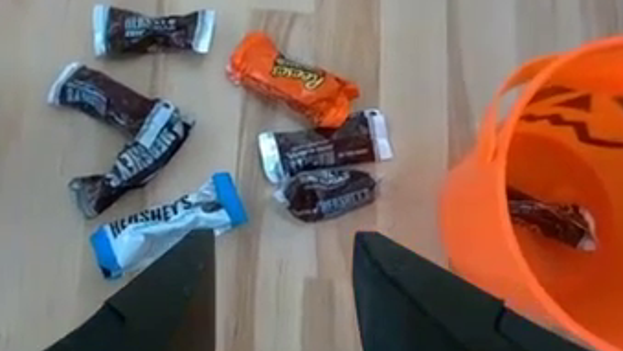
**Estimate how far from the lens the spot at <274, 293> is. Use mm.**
354mm, roughly.

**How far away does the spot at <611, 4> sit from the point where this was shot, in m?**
0.424m, roughly.

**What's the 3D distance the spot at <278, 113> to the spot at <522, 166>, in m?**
About 0.156m apart.

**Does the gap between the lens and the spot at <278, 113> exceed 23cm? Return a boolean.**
true

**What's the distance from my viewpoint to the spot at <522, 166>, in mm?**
The spot at <522, 166> sits about 390mm away.

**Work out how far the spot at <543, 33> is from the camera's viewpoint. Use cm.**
The depth is 41.1cm.

